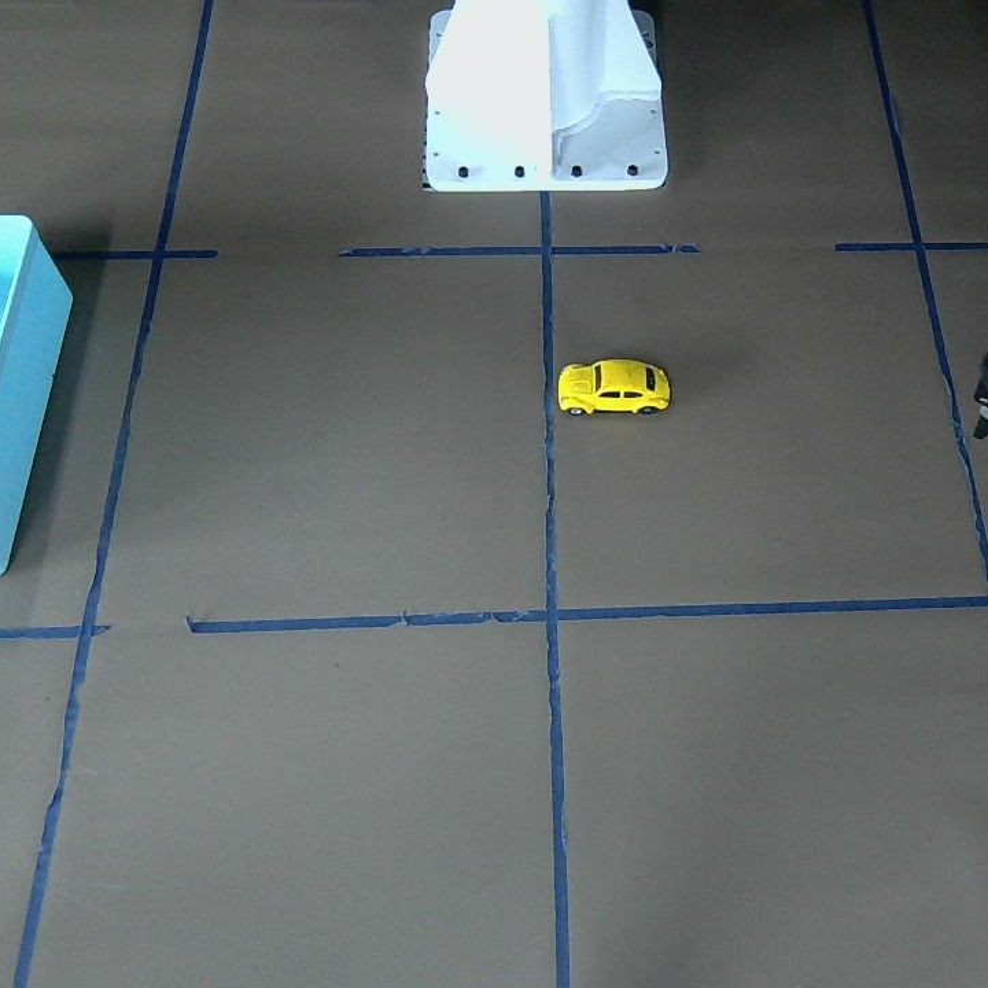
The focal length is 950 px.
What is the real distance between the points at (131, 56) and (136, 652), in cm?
70.3
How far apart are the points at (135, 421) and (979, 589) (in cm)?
79.7
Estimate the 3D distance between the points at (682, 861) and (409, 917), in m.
0.217
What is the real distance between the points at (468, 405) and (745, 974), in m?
0.550
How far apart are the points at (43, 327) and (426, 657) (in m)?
0.476
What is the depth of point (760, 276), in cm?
99.6
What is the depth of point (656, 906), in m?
0.745
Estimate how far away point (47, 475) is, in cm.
86.8
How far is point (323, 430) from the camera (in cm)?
89.7
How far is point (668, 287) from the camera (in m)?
0.980
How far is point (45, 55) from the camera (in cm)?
107.5
